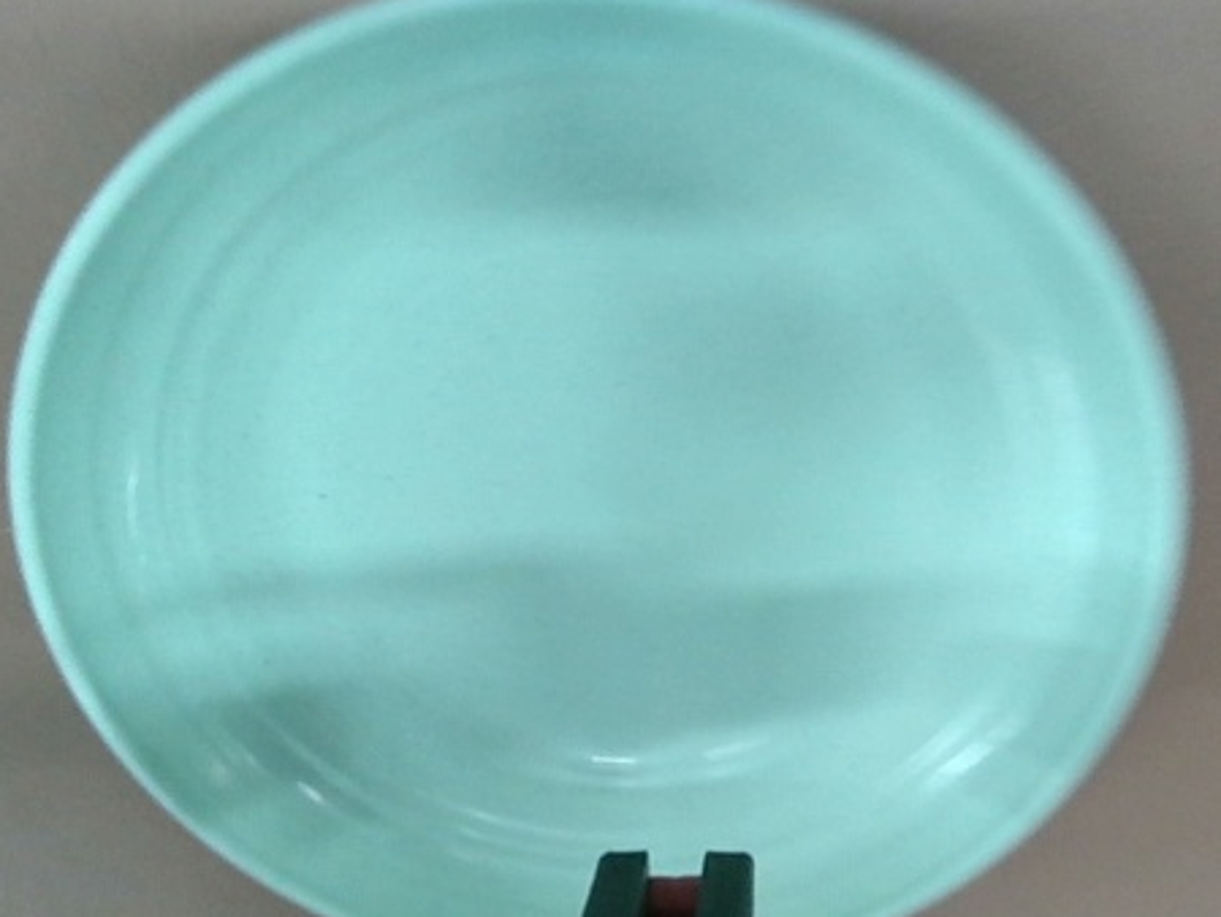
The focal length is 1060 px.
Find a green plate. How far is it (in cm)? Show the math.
Location: (595, 451)
Edge pixels: (9, 491), (1180, 442)
Size in the image = √((1180 − 9)² + (491 − 442)²) = 1172 px
Real size ≈ 19.1 cm
Depth = focal length × real size ÷ size in the image = 1060 × 19.1 ÷ 1172 = 17.3 cm
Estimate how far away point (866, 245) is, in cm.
17.6
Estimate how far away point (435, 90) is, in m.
0.16
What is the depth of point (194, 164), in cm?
15.2
